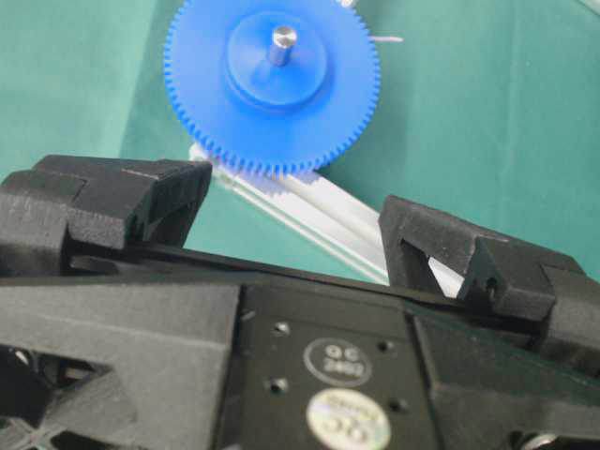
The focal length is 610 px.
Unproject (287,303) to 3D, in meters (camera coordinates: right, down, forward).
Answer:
(-0.001, 0.011, 0.095)

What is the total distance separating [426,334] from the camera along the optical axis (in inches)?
3.82

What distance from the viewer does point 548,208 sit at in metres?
0.381

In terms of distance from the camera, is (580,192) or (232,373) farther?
(580,192)

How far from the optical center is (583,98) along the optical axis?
0.400m

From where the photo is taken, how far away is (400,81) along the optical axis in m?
0.381

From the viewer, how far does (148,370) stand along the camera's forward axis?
0.087 metres

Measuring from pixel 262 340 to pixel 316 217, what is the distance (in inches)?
9.70

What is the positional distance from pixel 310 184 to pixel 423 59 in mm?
122

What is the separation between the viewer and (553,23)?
16.02 inches

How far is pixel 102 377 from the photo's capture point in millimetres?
95

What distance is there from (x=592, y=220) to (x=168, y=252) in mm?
335

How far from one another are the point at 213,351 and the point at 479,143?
33.0 centimetres

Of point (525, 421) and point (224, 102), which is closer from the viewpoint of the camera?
point (525, 421)

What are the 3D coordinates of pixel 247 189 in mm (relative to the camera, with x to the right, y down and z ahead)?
(-27, -24, 339)

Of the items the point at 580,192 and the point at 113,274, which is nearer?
the point at 113,274

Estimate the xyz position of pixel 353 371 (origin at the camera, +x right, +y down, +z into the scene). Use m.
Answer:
(0.008, 0.019, 0.084)

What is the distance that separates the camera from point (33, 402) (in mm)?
96

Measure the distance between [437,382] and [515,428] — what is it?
14 millimetres

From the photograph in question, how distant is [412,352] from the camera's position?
91 mm

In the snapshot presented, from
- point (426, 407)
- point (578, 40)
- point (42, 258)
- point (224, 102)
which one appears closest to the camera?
point (426, 407)

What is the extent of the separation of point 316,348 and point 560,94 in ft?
1.211

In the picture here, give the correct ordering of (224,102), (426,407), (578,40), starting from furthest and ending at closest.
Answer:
(578,40) > (224,102) > (426,407)
